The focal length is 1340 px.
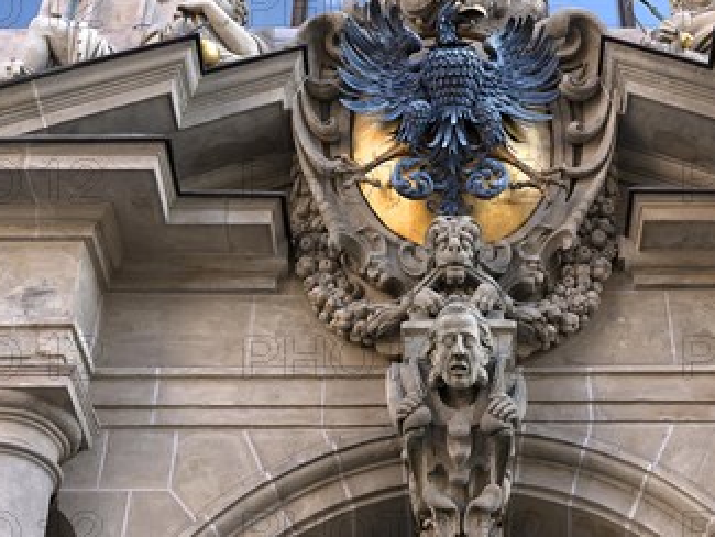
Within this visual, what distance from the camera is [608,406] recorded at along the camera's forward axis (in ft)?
21.3

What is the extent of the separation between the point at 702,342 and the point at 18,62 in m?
3.87

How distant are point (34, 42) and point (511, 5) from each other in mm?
2669

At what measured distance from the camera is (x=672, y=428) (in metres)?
6.40

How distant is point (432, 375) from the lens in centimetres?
592

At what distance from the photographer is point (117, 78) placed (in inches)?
263

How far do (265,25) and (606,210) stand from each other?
336cm

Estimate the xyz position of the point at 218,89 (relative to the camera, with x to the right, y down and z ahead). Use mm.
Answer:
(-709, -921, 6938)

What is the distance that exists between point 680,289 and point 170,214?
2.64m

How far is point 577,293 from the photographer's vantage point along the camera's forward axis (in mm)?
6698

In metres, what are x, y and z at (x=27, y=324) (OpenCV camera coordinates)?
(-1.49, 0.25, 6.22)

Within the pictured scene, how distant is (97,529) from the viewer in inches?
246

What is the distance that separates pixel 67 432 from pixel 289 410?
1063mm

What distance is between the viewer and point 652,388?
257 inches

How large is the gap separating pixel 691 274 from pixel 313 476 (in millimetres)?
2223

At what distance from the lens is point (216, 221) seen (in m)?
6.79

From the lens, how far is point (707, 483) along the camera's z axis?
6.21 m

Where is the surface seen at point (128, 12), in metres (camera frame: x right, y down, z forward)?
(-1.48, -1.66, 8.81)
